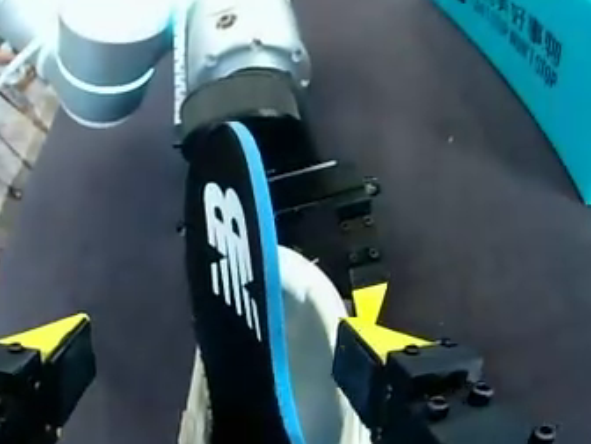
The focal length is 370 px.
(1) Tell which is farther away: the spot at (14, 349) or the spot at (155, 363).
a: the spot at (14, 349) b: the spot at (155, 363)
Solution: b
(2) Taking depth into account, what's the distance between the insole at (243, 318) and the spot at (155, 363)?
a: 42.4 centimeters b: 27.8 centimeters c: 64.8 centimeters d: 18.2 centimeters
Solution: d
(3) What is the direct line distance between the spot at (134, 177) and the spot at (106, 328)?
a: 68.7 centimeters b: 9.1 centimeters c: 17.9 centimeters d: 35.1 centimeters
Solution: c
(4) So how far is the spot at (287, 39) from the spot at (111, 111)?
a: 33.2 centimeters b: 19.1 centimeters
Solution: b
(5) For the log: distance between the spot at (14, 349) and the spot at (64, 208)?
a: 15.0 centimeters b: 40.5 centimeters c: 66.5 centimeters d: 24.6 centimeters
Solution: b
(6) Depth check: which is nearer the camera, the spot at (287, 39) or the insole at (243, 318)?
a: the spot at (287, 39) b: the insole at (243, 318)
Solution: b
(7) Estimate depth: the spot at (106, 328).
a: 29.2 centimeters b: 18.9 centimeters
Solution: a
